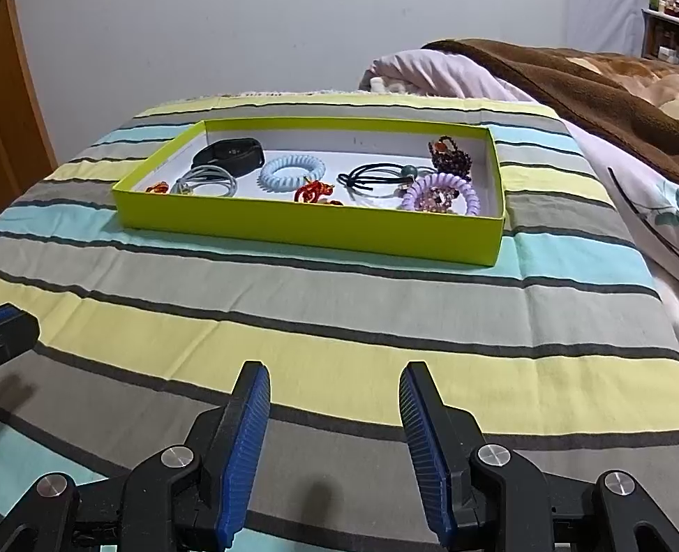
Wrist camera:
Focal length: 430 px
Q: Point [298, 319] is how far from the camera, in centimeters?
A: It's 22.6 cm away.
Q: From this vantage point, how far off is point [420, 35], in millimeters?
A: Approximately 1368 mm.
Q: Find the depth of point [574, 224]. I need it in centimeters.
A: It's roughly 27.2 cm from the lens.
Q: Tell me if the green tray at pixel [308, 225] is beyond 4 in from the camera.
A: yes
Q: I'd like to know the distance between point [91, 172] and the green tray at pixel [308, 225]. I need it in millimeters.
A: It comes to 303 mm.
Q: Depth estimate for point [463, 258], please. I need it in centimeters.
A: The camera is 25.1 cm from point [463, 258].
